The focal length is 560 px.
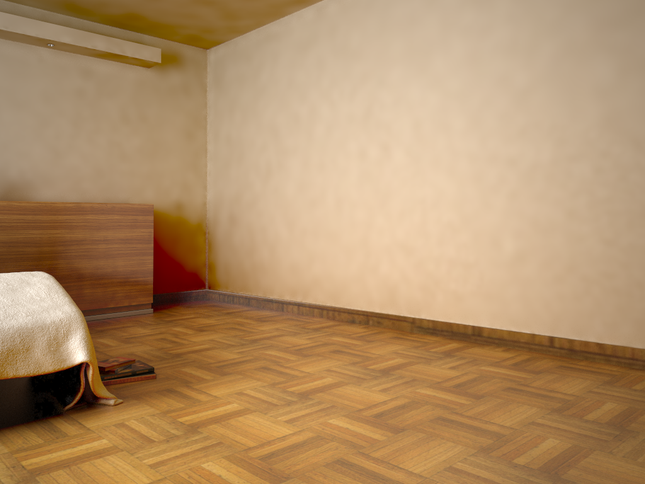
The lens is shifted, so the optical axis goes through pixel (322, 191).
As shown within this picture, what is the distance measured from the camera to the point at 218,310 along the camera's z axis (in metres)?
4.69

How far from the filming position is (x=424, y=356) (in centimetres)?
297

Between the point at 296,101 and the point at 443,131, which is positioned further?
the point at 296,101

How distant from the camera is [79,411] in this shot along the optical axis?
2131mm

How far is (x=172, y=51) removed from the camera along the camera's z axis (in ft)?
17.4

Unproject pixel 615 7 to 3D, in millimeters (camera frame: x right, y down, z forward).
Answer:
(1483, -930, 2814)

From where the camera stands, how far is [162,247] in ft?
16.8

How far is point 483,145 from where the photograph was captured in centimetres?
333

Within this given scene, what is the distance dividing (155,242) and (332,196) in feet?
6.14

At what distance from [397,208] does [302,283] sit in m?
1.13

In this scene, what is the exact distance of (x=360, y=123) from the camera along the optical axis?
13.3 feet

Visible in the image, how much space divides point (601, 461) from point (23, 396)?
86.1 inches

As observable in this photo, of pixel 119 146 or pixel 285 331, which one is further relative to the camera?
pixel 119 146

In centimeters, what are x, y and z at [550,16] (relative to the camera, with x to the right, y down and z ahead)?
(125, -97, 306)

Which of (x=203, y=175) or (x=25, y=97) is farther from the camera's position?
(x=203, y=175)

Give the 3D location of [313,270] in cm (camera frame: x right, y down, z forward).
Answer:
(-7, 61, 435)

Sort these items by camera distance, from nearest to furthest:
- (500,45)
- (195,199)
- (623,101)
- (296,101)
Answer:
(623,101), (500,45), (296,101), (195,199)

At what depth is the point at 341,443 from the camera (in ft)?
5.89

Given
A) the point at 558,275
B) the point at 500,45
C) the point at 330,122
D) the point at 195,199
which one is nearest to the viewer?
the point at 558,275

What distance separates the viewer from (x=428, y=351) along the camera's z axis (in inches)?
121

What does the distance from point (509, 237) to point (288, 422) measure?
1778 millimetres

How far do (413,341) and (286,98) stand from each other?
7.56 feet

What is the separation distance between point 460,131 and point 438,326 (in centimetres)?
123
